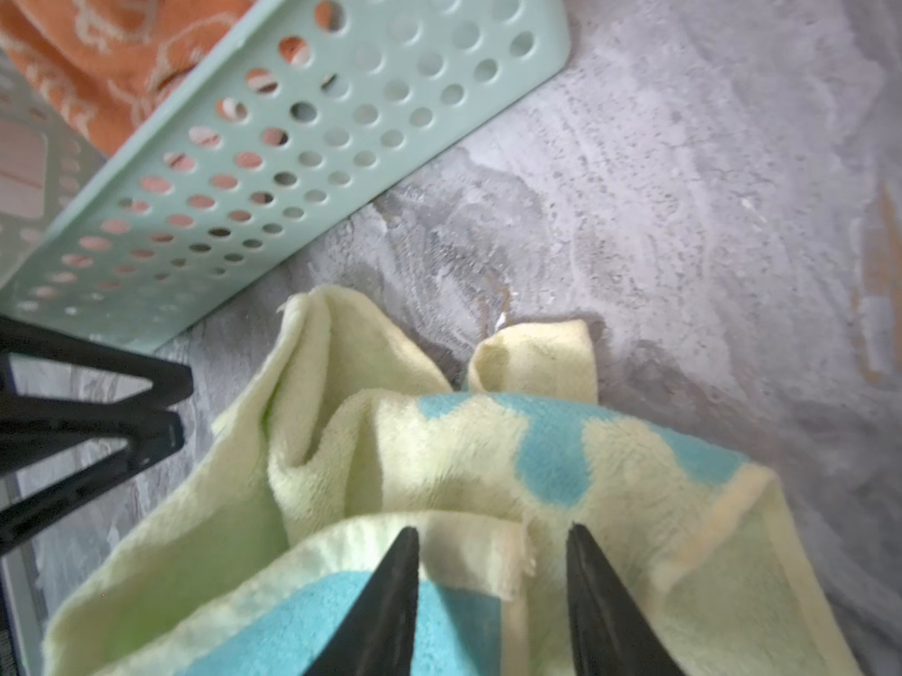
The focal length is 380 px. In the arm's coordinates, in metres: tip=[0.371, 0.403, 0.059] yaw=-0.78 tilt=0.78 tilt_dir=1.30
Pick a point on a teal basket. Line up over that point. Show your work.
Teal basket: at (312, 109)
Going straight down, the gripper lands at: (487, 547)
Error right in the picture: about -0.058 m
Error up in the picture: about 0.125 m
Picture right, in the arm's axes = (cos(yaw), sin(yaw)) = (cos(-0.78), sin(-0.78)) = (0.711, -0.703)
Picture up, in the arm's axes = (-sin(yaw), cos(yaw)) = (0.703, 0.711)
Move = error right * picture right + error up * picture up = -0.058 * (0.711, -0.703) + 0.125 * (0.703, 0.711) = (0.047, 0.130) m
Target = tip + move = (0.371, 0.403) + (0.047, 0.130) = (0.418, 0.533) m
Length of the move = sqrt(0.047^2 + 0.130^2) = 0.138 m
Lined up to begin with (within 0.02 m)? 0.138 >= 0.02, so no
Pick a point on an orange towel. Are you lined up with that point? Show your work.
Orange towel: at (106, 54)
Going straight down, the gripper lands at: (487, 547)
Error right in the picture: about -0.200 m
Error up in the picture: about 0.198 m
Picture right, in the arm's axes = (cos(yaw), sin(yaw)) = (cos(-0.78), sin(-0.78)) = (0.711, -0.703)
Picture up, in the arm's axes = (-sin(yaw), cos(yaw)) = (0.703, 0.711)
Move = error right * picture right + error up * picture up = -0.200 * (0.711, -0.703) + 0.198 * (0.703, 0.711) = (-0.003, 0.281) m
Target = tip + move = (0.371, 0.403) + (-0.003, 0.281) = (0.368, 0.684) m
Length of the move = sqrt((-0.003)^2 + 0.281^2) = 0.281 m
Lined up (within 0.02 m)? 0.281 >= 0.02, so no
